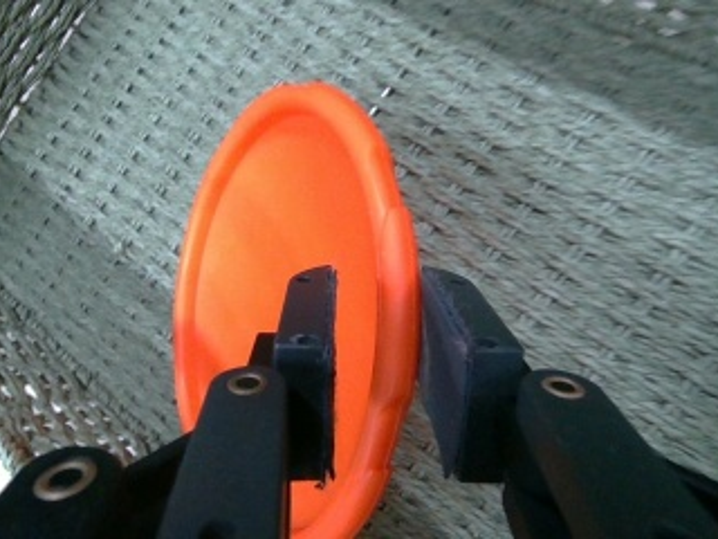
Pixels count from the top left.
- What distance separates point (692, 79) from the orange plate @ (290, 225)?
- ~156 mm
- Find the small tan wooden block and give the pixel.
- I can't tell, because I don't see any small tan wooden block.
